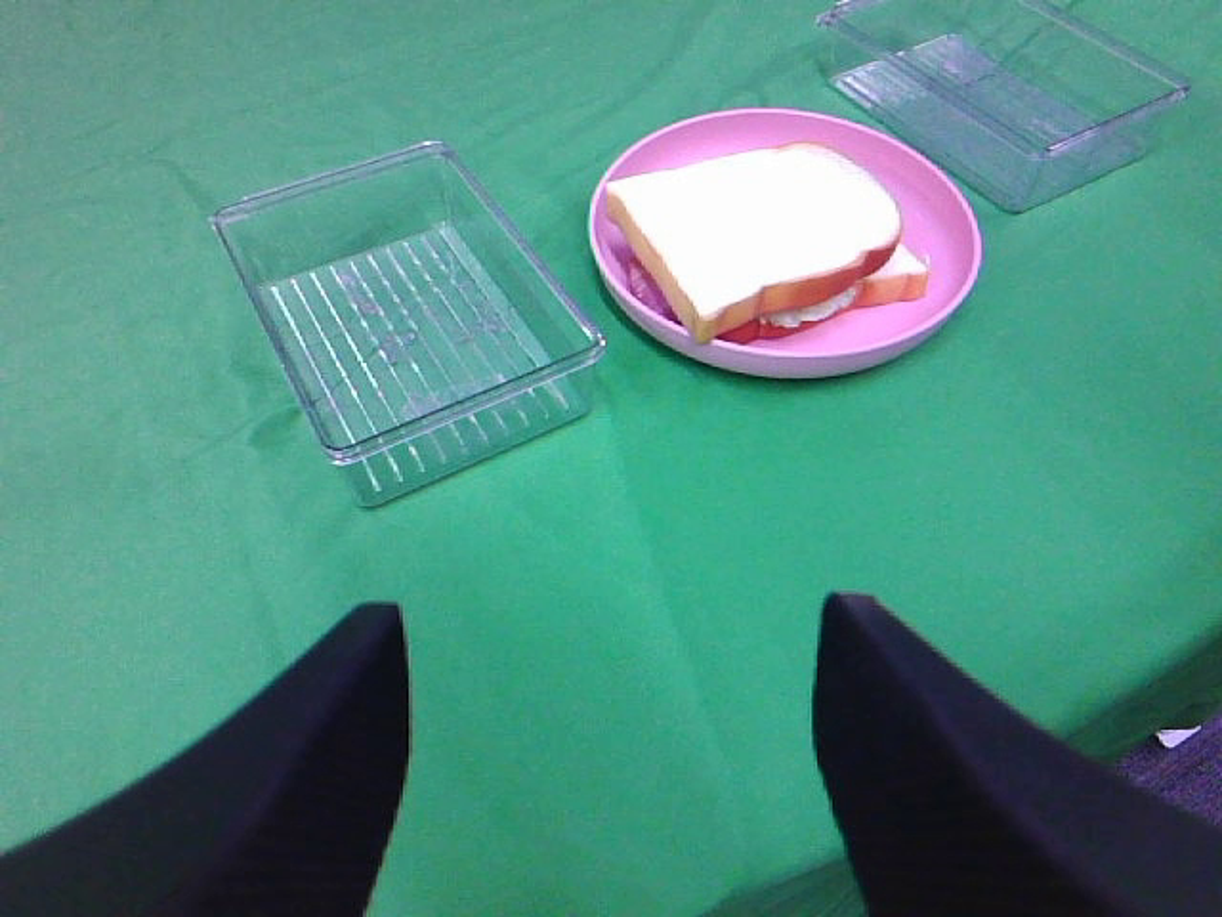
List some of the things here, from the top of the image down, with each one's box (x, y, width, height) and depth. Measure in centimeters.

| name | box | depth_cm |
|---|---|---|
| clear plastic container | [817, 0, 373, 212] | 64.2 |
| pink plate | [588, 109, 393, 269] | 52.9 |
| clear plastic container | [212, 141, 393, 365] | 50.0 |
| sandwich | [605, 143, 323, 201] | 47.7 |

